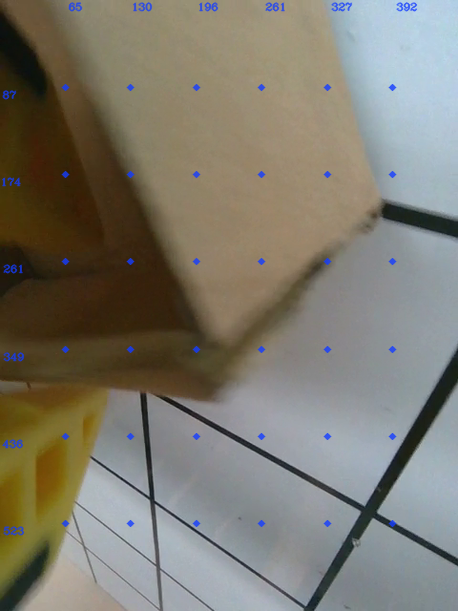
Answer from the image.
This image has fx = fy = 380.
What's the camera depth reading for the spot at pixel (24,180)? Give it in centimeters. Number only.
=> 5.7
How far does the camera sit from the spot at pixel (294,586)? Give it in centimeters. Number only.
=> 18.2
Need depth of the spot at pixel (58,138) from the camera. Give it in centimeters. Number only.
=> 6.8
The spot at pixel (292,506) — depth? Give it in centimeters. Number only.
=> 14.9
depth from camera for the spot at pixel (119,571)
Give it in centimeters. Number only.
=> 35.0
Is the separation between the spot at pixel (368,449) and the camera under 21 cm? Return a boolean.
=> True
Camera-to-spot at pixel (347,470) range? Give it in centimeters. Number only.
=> 12.2
